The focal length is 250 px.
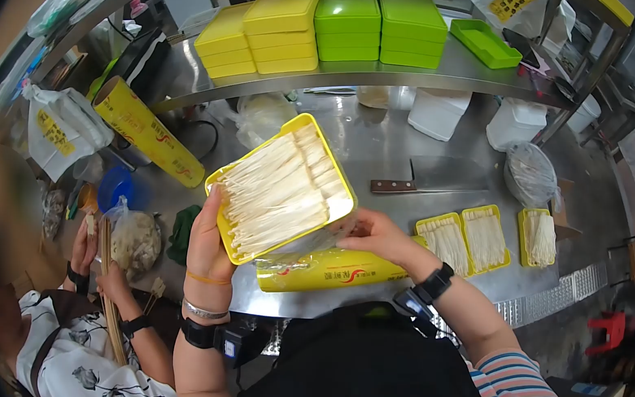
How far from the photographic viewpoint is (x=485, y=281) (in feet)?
1.68

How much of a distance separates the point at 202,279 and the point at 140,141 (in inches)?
16.07

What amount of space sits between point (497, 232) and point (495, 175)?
0.20 meters

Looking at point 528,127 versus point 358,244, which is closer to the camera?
point 358,244

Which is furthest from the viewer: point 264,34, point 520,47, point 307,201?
point 520,47

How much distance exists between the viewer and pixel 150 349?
32.0 cm

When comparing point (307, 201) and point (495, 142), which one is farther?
point (495, 142)

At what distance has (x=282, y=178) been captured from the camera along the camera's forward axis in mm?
274

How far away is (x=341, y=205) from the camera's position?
260mm

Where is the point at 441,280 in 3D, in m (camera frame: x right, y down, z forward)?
(0.182, 0.122, 0.324)

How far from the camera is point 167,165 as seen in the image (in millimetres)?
576

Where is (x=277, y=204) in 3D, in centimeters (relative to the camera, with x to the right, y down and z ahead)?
(-4.5, 0.7, 27.4)

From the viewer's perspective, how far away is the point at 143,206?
0.69m

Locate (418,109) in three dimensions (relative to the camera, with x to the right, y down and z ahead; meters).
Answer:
(0.272, -0.242, 0.612)

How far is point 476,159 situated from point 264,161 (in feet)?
2.12

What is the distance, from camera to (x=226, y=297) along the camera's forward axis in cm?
28.2

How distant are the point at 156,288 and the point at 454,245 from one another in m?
0.77

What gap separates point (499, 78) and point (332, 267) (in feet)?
1.88

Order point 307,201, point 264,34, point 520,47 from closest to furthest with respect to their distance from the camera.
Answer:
point 307,201 < point 264,34 < point 520,47

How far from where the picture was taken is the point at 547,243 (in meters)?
0.44

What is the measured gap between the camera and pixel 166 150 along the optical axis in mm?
541

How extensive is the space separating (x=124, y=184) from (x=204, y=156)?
0.36 meters

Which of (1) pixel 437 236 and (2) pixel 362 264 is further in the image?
(1) pixel 437 236
